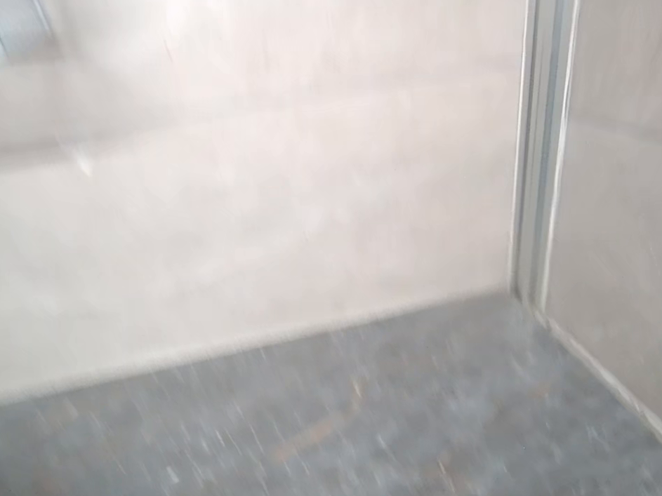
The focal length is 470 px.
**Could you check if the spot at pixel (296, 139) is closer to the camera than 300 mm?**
no

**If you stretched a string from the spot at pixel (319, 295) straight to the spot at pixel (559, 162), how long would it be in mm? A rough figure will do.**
approx 286 mm

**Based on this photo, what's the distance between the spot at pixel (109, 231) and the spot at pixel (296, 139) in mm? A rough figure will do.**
About 191 mm.

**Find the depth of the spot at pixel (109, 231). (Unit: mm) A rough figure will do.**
Maybe 464 mm.

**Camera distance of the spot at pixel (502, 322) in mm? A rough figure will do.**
The camera is 493 mm from the spot at pixel (502, 322).

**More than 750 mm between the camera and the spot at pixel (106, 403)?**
no

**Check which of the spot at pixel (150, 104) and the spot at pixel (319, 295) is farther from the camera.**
The spot at pixel (319, 295), it's more distant.

